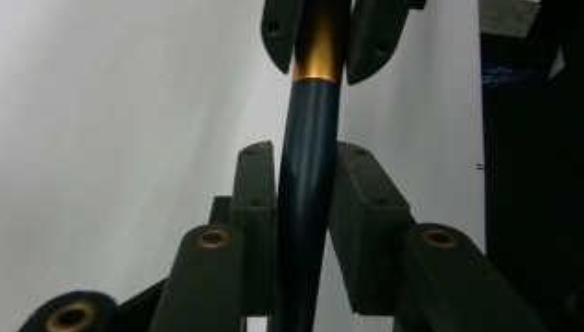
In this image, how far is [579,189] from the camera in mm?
178

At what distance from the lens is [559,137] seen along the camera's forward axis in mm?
190

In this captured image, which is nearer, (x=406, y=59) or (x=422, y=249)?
(x=422, y=249)

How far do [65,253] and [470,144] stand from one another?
17.4 centimetres

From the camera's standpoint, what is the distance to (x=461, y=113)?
19.0cm

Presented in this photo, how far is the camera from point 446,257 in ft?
0.207

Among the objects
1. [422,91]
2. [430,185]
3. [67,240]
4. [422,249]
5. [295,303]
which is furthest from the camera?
[422,91]

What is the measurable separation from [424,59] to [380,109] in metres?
0.041

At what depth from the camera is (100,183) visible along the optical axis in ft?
0.527

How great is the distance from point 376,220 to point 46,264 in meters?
0.132

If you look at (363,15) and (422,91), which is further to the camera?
(422,91)

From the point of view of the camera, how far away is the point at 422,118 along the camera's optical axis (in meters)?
0.187

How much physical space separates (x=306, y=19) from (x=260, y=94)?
0.324 feet

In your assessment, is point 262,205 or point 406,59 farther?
point 406,59

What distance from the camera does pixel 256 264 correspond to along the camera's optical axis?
0.074 metres

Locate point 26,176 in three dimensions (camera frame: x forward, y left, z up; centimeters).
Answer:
(15.9, 11.0, -0.4)

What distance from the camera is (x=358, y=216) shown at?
0.247ft

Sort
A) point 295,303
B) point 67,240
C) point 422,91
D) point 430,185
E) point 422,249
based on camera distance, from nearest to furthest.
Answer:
point 422,249 < point 295,303 < point 67,240 < point 430,185 < point 422,91

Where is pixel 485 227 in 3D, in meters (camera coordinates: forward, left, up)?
(0.167, -0.078, -0.025)

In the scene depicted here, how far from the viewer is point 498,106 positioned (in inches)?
7.94

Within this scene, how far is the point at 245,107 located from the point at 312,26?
9.9 centimetres

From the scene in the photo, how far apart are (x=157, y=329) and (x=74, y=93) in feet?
0.538

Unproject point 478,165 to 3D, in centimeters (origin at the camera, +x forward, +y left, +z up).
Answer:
(17.9, -8.1, 0.1)
